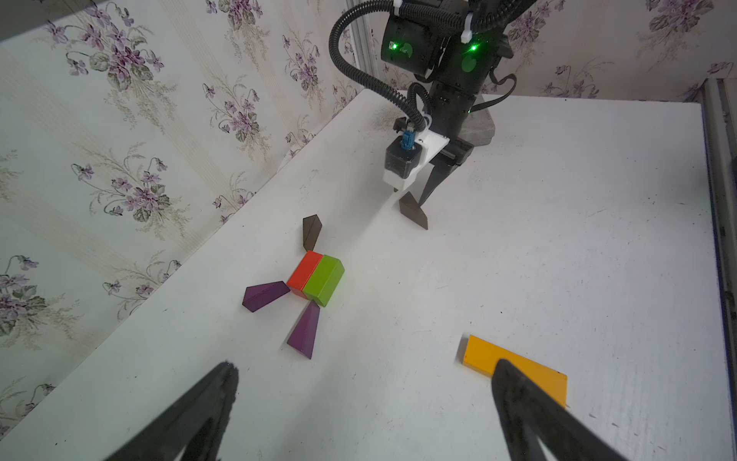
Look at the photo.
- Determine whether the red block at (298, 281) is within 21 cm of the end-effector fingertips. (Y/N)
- N
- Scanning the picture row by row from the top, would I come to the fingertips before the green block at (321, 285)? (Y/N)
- N
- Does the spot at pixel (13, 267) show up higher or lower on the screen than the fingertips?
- Higher
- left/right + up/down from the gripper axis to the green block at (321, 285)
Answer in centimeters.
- Left: 5.9 cm / down: 14.1 cm
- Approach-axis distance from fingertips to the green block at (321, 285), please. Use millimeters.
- About 222 mm
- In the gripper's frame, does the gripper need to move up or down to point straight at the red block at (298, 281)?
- Down
